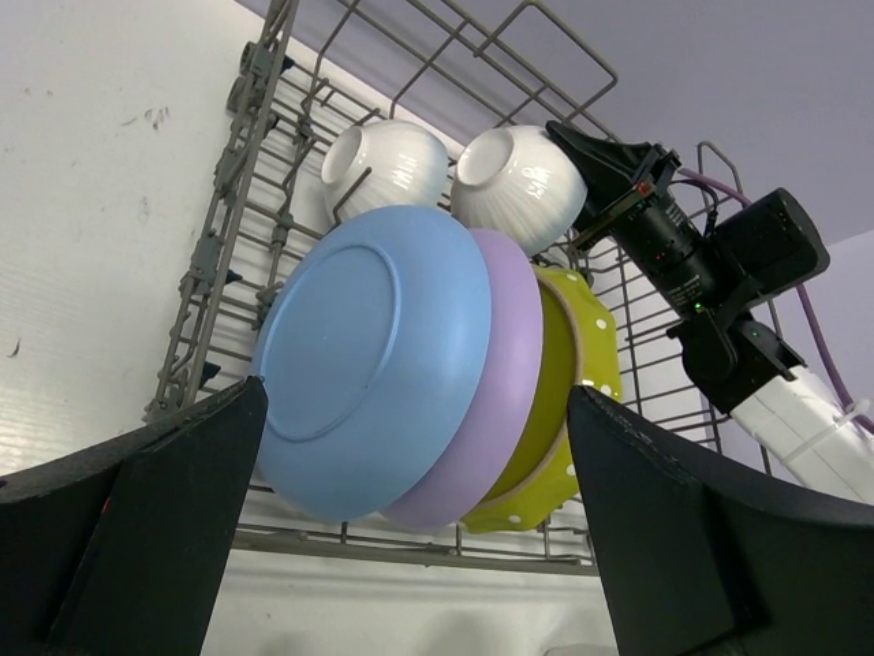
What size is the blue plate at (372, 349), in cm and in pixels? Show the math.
Real size ~ 18.3 cm
Edges: (296, 505), (443, 212)
Size in the image = sqrt((443 - 296)**2 + (505 - 212)**2) = 328 px
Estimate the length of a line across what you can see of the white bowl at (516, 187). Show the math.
Real size ~ 10.4 cm
Edges: (462, 156), (578, 213)
Size in the image = sqrt((578 - 462)**2 + (213 - 156)**2) = 129 px
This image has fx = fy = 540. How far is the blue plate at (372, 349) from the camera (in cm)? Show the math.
Distance from the camera = focal length * real size / size in the image = 540 * 18.3 / 328 = 30.1 cm
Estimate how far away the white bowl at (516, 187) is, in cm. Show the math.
Distance from the camera = focal length * real size / size in the image = 540 * 10.4 / 129 = 43.5 cm
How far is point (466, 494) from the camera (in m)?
0.276
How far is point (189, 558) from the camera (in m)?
0.107
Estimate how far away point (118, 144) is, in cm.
40.8
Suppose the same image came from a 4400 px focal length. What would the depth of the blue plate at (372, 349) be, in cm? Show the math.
Distance from the camera = focal length * real size / size in the image = 4400 * 18.3 / 328 = 245.5 cm
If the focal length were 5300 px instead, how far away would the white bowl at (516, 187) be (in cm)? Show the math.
Distance from the camera = focal length * real size / size in the image = 5300 * 10.4 / 129 = 427.3 cm
